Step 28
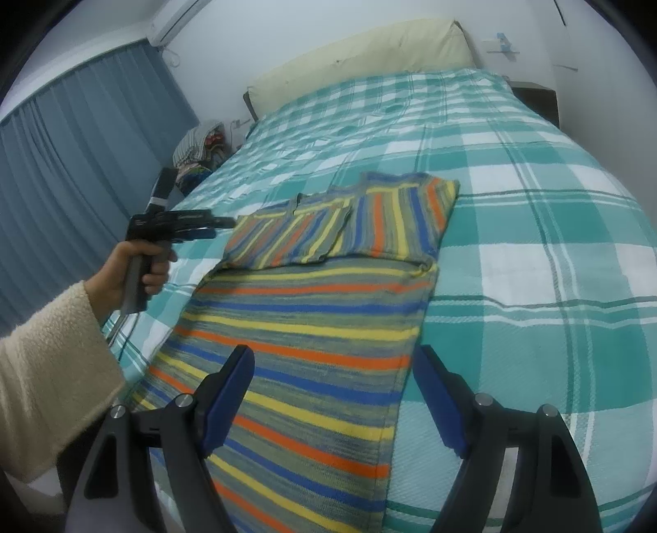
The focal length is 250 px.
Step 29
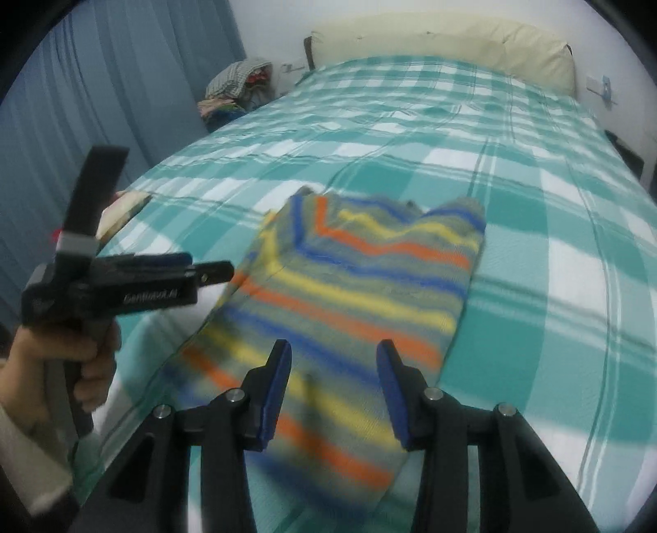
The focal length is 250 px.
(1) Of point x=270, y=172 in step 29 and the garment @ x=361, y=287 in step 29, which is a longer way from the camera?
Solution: point x=270, y=172 in step 29
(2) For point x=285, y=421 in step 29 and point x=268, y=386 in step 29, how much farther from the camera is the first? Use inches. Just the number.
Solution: 2.1
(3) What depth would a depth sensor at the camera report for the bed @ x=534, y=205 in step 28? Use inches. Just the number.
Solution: 8.8
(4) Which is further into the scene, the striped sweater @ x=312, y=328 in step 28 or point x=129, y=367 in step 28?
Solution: point x=129, y=367 in step 28
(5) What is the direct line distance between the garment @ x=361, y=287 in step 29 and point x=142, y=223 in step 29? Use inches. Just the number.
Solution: 20.3
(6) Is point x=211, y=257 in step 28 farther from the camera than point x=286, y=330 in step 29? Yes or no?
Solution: Yes
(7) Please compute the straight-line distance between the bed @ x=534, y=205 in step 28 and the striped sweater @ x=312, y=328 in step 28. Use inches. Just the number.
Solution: 11.8
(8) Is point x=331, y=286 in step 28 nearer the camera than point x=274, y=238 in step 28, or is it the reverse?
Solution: point x=331, y=286 in step 28
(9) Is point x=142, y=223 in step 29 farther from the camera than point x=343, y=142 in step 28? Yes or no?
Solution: No
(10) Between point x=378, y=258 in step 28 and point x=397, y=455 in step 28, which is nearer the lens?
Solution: point x=397, y=455 in step 28
